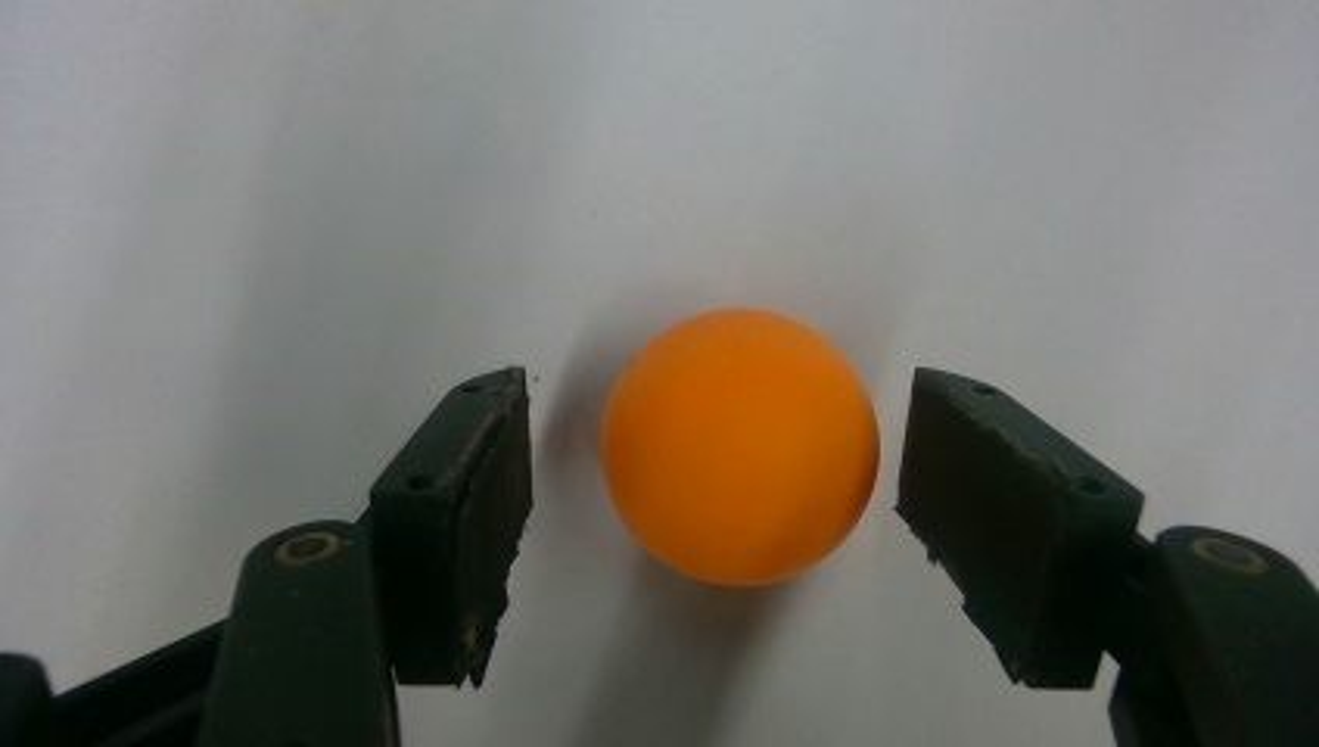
The ping-pong ball sits 3 inches from the camera.
